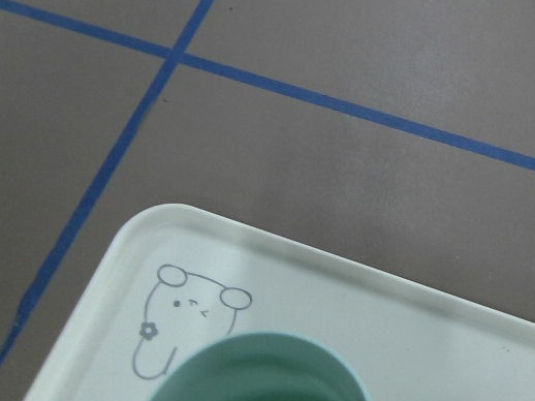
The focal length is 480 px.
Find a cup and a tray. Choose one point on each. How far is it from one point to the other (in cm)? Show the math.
Cup: pixel (258, 387), depth ~ 20.4 cm
Tray: pixel (465, 334), depth ~ 25.3 cm
Gap across the image ~ 10.2 cm
Depth gap = 25.3 - 20.4 = 4.9 cm
Total distance = sqrt(gap across the image**2 + depth gap**2) = sqrt(10.2**2 + 4.9**2) = 11.3 cm
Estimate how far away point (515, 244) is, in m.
0.28
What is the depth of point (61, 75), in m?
0.32
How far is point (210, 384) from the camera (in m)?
0.19
